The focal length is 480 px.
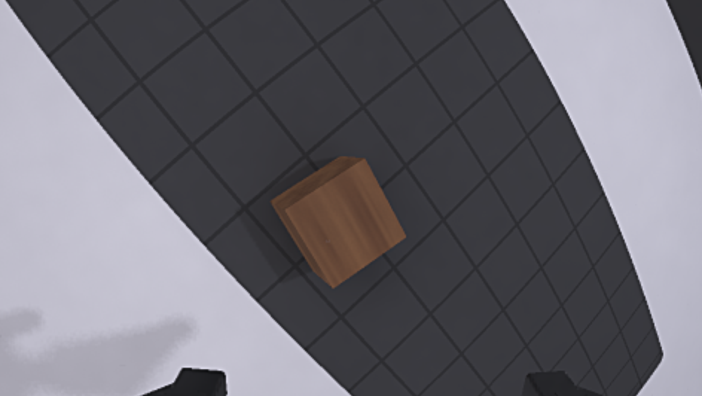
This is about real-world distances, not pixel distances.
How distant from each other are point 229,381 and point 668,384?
39.4 cm

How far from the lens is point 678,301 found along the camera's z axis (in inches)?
13.55

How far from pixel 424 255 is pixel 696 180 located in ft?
0.900

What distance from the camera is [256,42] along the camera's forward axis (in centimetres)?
20.0

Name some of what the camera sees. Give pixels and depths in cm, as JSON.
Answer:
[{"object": "block", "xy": [339, 219], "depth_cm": 19.2}]

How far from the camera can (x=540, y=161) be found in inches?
10.36

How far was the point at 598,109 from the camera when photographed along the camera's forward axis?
10.96 inches

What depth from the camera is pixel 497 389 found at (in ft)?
0.894

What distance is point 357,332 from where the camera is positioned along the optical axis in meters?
0.233

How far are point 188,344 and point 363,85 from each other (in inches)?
5.65

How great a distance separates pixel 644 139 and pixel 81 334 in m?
0.364

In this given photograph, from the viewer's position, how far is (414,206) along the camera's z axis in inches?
9.29

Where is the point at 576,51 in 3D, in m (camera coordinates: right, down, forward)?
(0.139, -0.091, 0.267)

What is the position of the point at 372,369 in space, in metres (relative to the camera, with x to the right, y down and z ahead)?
(0.011, 0.089, 0.238)

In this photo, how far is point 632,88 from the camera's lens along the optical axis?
0.290 m
